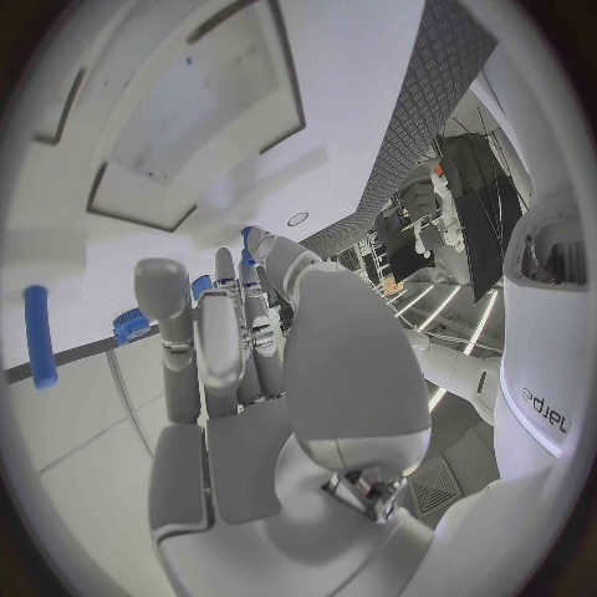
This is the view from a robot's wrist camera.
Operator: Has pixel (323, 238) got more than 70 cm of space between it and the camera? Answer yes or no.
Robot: No
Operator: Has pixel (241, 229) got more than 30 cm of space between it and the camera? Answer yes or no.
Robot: No
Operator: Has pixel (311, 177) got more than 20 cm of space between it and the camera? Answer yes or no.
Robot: No
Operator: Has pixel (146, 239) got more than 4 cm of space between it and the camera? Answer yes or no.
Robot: Yes
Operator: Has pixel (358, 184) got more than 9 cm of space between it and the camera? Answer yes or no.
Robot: Yes
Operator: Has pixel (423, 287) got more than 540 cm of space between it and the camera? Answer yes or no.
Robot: No
